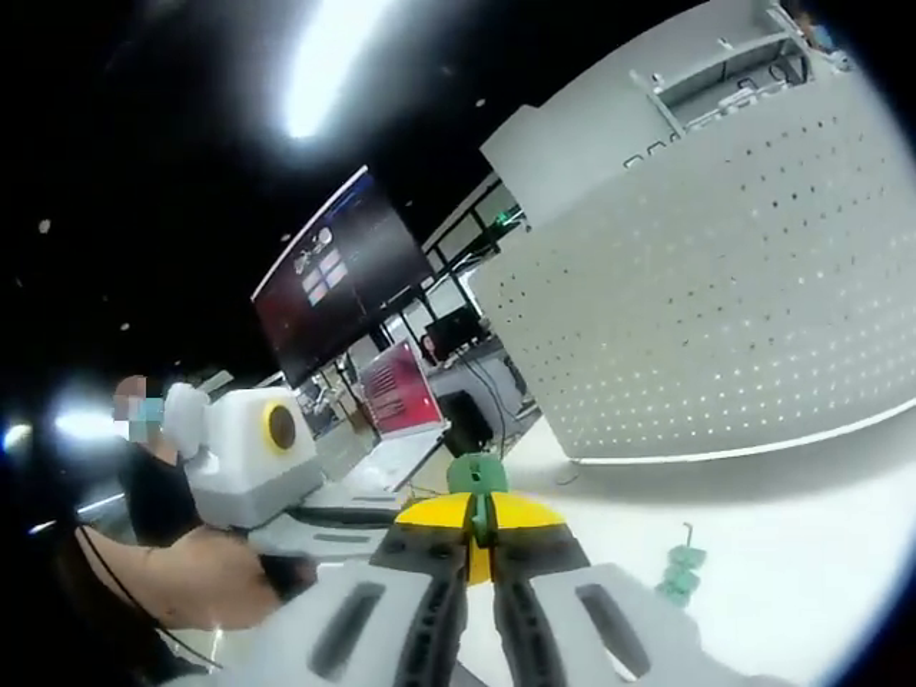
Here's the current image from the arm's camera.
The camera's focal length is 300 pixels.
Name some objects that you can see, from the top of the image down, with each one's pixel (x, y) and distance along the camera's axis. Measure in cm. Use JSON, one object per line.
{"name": "large black display screen", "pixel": [357, 255], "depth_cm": 65.8}
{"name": "black computer monitor", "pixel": [458, 328], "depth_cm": 315.1}
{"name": "laptop", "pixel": [400, 400], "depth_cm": 83.0}
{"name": "black office chair", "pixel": [470, 431], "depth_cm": 265.2}

